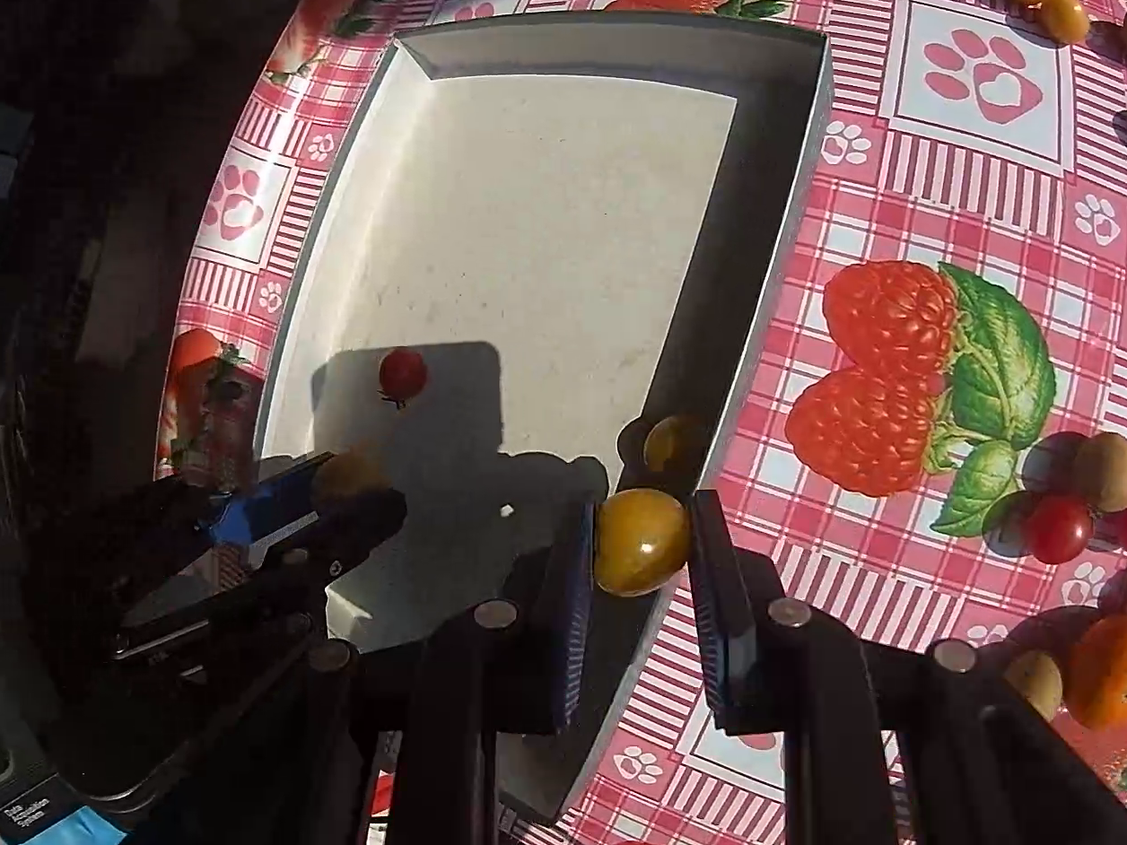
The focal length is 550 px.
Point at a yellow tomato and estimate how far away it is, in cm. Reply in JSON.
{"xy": [641, 541], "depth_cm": 10.5}
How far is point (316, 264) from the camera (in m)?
0.233
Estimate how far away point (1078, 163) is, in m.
0.142
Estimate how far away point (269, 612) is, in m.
0.109
